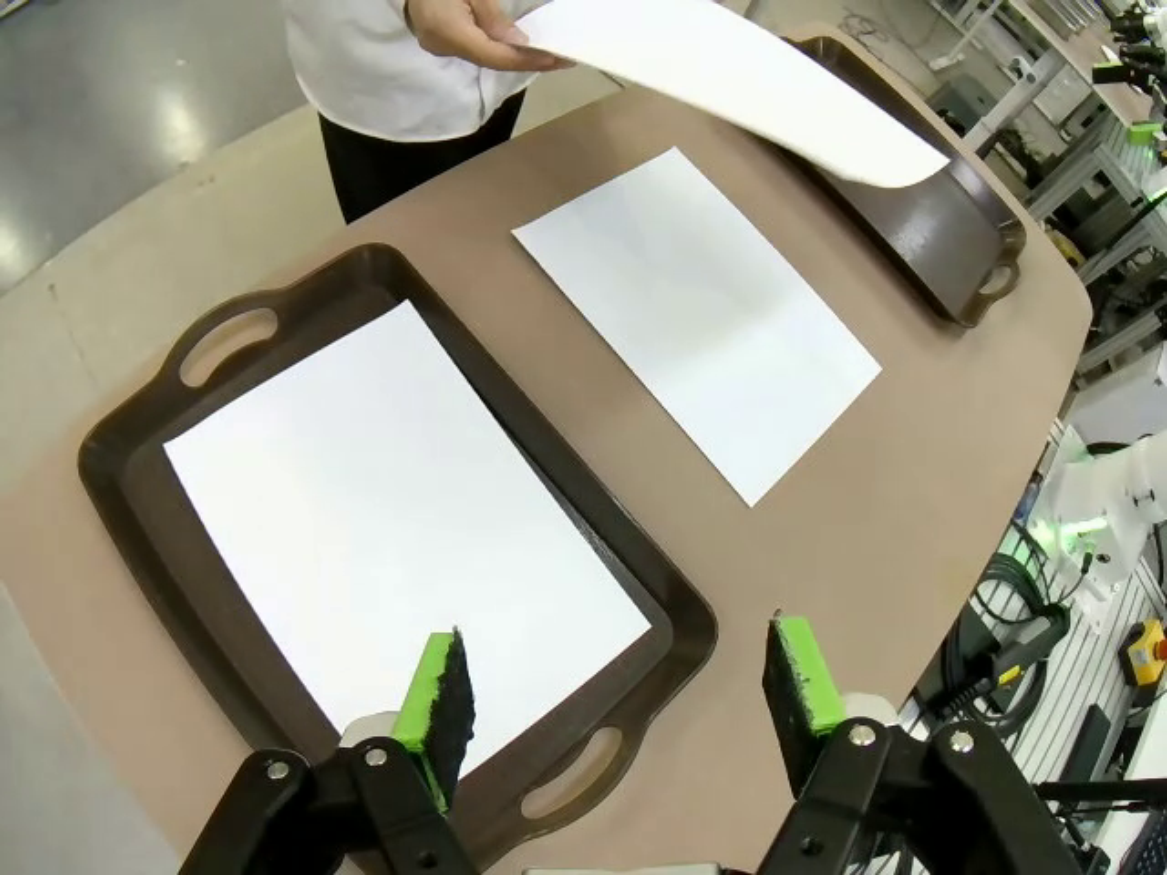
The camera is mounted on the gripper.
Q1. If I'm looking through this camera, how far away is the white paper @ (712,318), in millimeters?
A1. 548 mm

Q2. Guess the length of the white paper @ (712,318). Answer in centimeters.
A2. 29.3 cm

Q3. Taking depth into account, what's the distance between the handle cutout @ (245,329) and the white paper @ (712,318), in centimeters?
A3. 37.6 cm

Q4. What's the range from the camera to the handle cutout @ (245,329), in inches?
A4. 17.2 in

